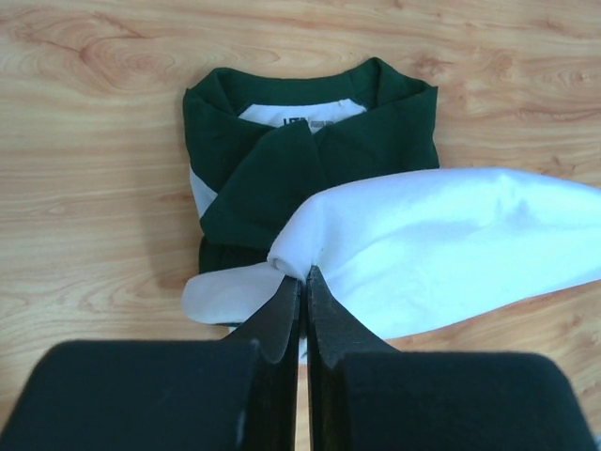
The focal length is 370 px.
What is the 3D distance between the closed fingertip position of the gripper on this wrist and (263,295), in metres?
0.033

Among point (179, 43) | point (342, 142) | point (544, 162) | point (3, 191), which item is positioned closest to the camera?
point (3, 191)

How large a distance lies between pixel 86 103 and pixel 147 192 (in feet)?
0.242

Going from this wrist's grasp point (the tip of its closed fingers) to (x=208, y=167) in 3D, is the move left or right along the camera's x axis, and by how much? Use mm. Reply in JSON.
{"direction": "left", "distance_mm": 77}

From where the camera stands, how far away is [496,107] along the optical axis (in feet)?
1.422

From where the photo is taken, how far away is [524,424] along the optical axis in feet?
0.096

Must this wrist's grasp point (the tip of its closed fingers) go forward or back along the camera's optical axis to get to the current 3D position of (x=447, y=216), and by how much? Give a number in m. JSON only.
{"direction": "forward", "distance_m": 0.031}

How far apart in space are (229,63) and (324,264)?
0.729 ft

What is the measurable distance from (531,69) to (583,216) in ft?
1.137

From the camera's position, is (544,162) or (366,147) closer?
(366,147)

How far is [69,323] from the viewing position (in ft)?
0.864

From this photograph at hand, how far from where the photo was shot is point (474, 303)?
20.2 centimetres

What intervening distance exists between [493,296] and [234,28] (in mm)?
277

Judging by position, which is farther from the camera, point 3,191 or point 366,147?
point 366,147

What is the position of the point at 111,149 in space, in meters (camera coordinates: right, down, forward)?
(-0.144, -0.058, 0.268)

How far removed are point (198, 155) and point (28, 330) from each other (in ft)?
0.566

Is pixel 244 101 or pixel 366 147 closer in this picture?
pixel 244 101

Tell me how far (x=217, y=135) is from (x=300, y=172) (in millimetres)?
75

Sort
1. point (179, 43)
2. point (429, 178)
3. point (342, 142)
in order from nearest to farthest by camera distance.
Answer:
point (429, 178) < point (179, 43) < point (342, 142)

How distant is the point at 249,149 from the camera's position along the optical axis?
0.985ft

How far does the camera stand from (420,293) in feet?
0.613

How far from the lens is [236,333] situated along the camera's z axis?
0.270 ft

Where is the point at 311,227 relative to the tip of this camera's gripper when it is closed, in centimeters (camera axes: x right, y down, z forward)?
(0.3, -2.1, -0.3)

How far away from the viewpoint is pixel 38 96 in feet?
0.810

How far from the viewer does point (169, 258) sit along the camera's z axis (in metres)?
0.290

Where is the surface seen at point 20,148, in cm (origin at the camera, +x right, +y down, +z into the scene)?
(-19.4, -5.4, 24.5)

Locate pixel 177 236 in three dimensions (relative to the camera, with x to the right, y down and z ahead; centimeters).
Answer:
(-10.3, 0.6, 29.2)
